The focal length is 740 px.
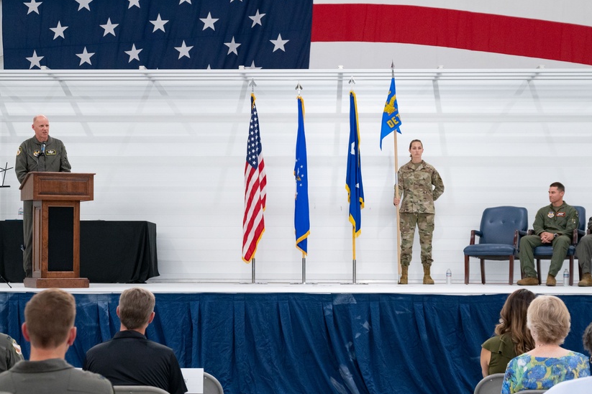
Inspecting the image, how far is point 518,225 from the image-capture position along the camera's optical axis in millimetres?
8932

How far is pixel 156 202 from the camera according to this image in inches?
386

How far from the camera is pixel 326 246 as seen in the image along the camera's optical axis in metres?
9.61

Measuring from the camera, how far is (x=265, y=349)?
253 inches

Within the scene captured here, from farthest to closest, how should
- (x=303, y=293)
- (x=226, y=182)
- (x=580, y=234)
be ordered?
1. (x=226, y=182)
2. (x=580, y=234)
3. (x=303, y=293)

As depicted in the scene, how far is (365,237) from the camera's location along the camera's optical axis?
958 cm

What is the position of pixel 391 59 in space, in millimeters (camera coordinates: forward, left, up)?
(9821, -1259, 1812)

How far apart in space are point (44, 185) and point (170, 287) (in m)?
1.67

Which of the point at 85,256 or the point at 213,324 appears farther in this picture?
the point at 85,256

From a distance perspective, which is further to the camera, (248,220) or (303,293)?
(248,220)

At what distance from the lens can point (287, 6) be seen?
962 centimetres

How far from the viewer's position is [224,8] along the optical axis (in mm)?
9615

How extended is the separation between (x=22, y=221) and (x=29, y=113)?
193 centimetres

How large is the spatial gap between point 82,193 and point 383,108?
434 cm

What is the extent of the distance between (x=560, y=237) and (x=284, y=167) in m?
3.55

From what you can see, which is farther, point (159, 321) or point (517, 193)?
point (517, 193)

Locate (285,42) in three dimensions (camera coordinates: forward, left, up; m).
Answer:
(9.59, 0.13, 1.99)

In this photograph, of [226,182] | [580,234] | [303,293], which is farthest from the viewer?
[226,182]

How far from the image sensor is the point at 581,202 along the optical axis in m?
9.56

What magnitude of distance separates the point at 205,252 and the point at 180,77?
2281 mm

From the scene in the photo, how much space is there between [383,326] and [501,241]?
3.10 meters

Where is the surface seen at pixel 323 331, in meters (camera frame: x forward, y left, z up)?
(6.43, -0.24, -1.17)

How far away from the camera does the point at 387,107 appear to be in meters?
8.73
